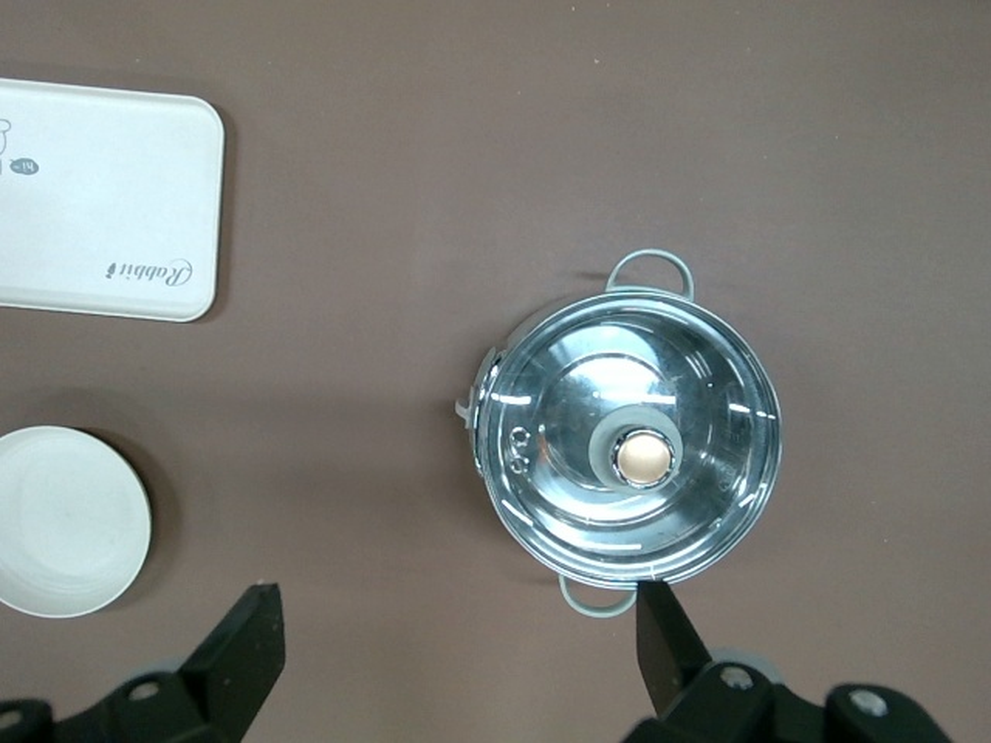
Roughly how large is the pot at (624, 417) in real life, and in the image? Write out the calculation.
Actual size ≈ 24.5 cm
Opposite edges: (546, 309), (709, 565)
Apparent size = √((709 − 546)² + (565 − 309)²) = 303 px
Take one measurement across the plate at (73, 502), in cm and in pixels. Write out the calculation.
Actual size ≈ 19.0 cm
Opposite edges: (75, 431), (75, 615)
Apparent size = 615 − 431 = 184 px
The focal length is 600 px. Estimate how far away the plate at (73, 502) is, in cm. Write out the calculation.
Depth = focal length × actual size / apparent size = 600 × 19.0 / 184 = 62.0 cm
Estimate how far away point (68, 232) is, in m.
0.596
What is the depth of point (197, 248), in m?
0.596
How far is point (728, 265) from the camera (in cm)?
59.6
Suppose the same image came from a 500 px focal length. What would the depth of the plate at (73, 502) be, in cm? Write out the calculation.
Depth = focal length × actual size / apparent size = 500 × 19.0 / 184 = 51.6 cm
